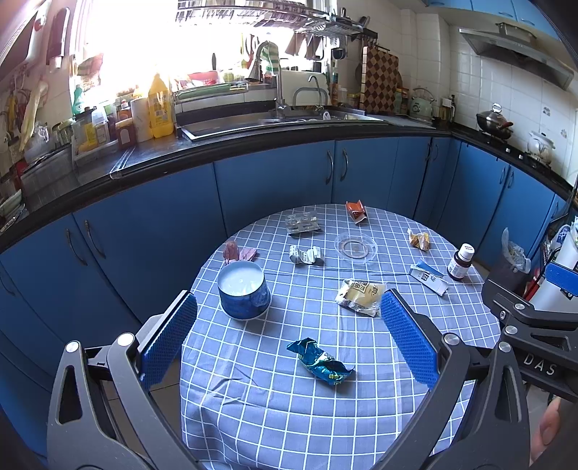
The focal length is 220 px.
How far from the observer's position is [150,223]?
1.504 feet

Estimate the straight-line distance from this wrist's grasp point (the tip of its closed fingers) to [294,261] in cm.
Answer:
27.1

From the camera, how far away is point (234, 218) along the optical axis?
0.586 m

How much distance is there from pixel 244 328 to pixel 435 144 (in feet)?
4.195

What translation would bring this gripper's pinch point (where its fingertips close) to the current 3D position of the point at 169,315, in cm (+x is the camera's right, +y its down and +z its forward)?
(-5.2, 0.1, -4.7)

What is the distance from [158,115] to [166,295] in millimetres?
601

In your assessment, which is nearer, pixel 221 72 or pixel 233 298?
pixel 233 298

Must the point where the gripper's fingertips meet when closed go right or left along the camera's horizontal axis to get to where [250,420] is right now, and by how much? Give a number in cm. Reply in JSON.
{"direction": "left", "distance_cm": 4.3}

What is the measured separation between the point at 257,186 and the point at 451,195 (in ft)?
4.551

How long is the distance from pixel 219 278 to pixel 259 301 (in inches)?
2.65

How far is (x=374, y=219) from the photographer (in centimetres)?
52.3

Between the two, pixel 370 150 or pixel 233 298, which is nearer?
pixel 233 298

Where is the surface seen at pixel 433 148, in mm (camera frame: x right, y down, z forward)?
(805, -467, 979)

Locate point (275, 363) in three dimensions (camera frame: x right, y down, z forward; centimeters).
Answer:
(-1.7, 17.0, 25.5)

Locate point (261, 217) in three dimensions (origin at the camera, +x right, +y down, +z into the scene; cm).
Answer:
(-7.7, -4.3, 63.1)

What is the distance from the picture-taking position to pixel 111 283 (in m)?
0.456

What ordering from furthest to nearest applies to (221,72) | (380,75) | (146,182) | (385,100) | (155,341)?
(385,100) → (380,75) → (221,72) → (146,182) → (155,341)

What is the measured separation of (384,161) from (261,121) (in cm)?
56.6

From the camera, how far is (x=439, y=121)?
1295mm

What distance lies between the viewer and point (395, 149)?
31.83 inches

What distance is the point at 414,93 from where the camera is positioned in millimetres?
1253

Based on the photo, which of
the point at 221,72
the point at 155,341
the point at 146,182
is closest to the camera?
the point at 155,341

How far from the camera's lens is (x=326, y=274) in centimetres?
38.4

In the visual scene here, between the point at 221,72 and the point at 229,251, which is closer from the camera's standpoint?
the point at 229,251

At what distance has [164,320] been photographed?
0.259 ft

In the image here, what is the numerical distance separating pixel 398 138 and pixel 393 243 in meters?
0.579

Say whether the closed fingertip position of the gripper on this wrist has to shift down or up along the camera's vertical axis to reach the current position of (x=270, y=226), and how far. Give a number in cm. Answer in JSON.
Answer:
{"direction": "up", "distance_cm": 4.9}
